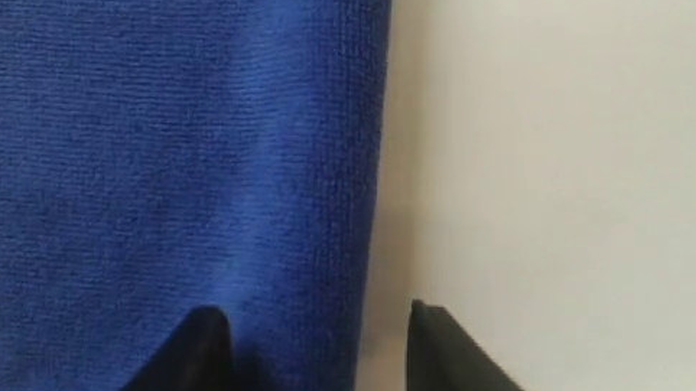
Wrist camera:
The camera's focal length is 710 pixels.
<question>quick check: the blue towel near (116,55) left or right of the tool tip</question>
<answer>left</answer>
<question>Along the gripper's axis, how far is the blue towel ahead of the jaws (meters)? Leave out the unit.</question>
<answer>0.041</answer>
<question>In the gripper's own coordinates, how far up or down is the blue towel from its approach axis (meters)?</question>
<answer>up by 0.043</answer>
